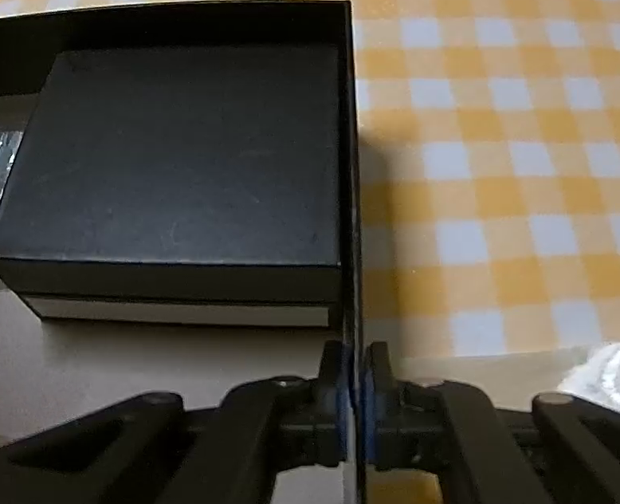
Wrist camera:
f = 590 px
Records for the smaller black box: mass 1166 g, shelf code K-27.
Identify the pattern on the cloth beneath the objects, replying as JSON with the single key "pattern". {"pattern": "checkered"}
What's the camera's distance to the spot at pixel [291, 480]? I'd estimate 16.7 cm.
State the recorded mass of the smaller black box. 1166 g
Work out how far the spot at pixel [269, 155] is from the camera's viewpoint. It's about 18.2 cm away.
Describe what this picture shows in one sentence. A dark gripper holds the edge of an open black box with a smaller black box inside it, resting on a yellow and white tablecloth.
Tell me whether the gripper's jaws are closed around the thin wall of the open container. Yes, they are.
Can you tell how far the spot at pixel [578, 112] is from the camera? It's roughly 25.1 cm from the lens.
